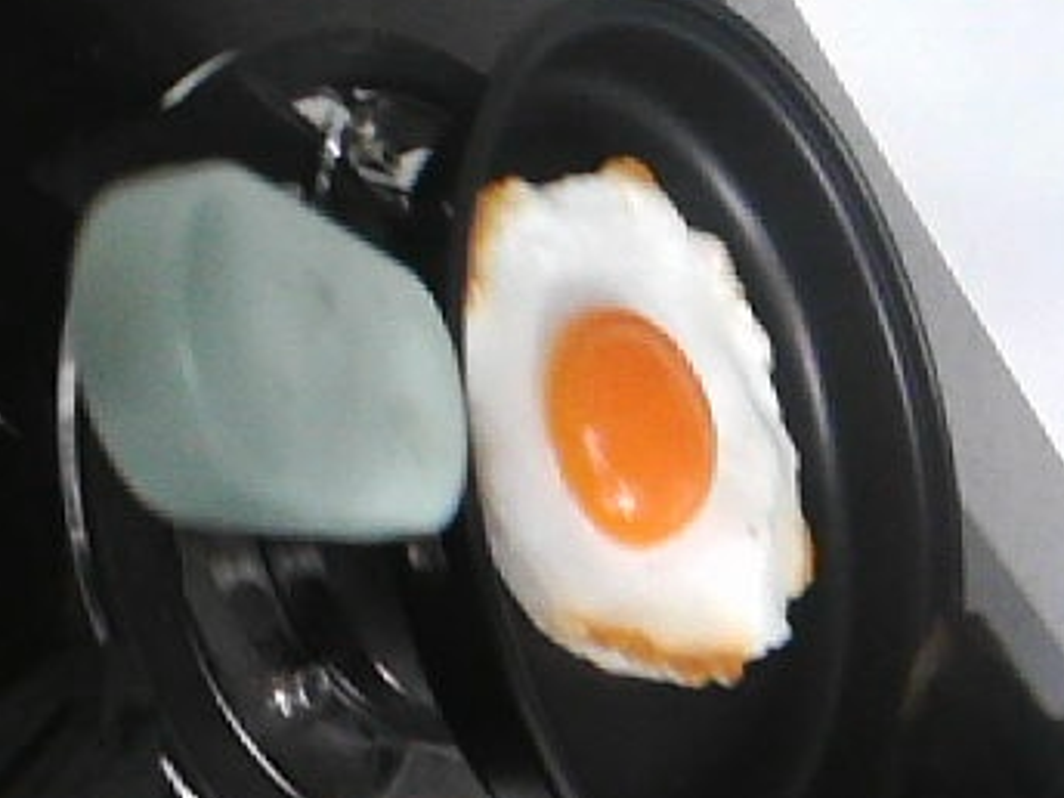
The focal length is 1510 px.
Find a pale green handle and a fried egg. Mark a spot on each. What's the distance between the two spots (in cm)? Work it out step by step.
Pale green handle: pixel (264, 360), depth ≈ 13.1 cm
Fried egg: pixel (635, 453), depth ≈ 25.3 cm
Gap in the image plane ≈ 3.8 cm
Depth gap = 25.3 - 13.1 = 12.2 cm
Total distance = √(gap in the image plane² + depth gap²) = √(3.8² + 12.2²) = 12.8 cm
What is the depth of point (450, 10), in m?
0.36
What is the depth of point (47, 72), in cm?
25.9
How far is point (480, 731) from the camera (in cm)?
21.2
